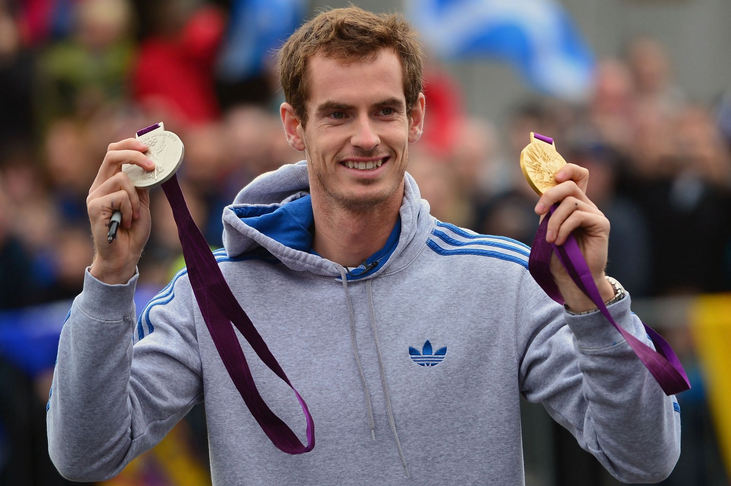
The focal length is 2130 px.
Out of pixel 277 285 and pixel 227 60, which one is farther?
pixel 227 60

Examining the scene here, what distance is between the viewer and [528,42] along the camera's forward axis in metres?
22.4

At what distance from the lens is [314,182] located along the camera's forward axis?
24.0 feet

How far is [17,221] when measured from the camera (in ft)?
52.2

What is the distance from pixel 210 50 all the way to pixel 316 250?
1296cm

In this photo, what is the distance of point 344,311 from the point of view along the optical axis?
22.9ft

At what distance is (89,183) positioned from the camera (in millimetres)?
16656

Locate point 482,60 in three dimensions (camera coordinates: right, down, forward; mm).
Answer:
(1423, -2218, 25922)

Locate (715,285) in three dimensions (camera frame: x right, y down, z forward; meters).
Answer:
(2.82, 0.34, 17.20)

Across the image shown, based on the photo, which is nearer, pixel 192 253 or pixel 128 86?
pixel 192 253

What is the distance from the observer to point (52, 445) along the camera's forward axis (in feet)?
21.2

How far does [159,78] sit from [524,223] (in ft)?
13.5

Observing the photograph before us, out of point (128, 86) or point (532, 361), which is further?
point (128, 86)

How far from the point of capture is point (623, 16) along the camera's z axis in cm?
2750

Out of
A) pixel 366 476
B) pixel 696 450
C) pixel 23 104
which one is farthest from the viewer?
pixel 23 104

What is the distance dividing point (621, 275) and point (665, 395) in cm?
1030

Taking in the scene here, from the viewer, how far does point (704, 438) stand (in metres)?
14.9

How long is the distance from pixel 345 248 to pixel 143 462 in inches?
288

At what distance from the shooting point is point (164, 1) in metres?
20.6

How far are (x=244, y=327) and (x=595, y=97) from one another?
628 inches

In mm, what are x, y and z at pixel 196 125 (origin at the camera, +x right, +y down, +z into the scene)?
(-1495, -1038, 18844)

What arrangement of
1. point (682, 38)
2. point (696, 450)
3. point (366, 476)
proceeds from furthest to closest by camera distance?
point (682, 38) → point (696, 450) → point (366, 476)

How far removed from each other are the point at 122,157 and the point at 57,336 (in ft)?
26.1
